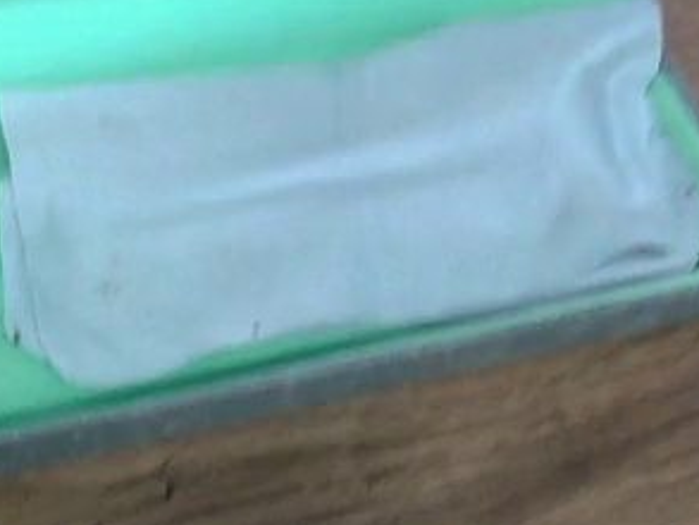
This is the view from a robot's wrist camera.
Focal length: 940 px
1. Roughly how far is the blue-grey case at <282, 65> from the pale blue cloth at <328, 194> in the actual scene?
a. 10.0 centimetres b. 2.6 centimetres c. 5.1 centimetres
b
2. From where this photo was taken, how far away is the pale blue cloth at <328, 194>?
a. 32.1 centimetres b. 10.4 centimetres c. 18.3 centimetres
c
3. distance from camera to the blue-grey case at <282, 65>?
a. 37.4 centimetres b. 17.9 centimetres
b
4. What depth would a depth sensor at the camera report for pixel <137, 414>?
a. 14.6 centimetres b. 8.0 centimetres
a
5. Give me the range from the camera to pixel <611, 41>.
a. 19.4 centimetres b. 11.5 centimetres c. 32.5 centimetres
a
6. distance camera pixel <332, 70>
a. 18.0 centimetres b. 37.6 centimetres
a
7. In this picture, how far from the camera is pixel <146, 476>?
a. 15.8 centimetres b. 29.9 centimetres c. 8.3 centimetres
a
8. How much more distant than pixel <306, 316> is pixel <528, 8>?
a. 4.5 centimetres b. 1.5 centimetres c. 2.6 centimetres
c
